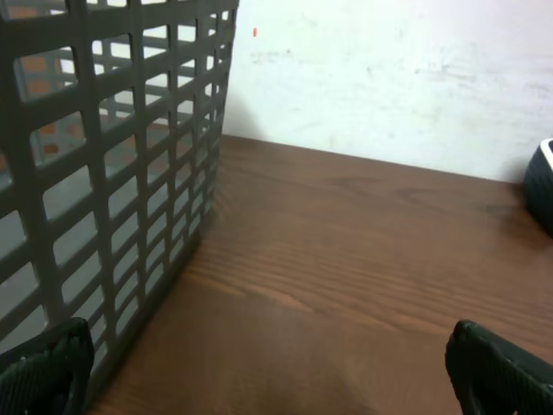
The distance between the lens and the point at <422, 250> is 404 millimetres.
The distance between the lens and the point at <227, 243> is 384 millimetres.
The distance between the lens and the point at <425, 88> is 531 millimetres.
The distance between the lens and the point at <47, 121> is 121 millimetres.
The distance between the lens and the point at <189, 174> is 269 millimetres.
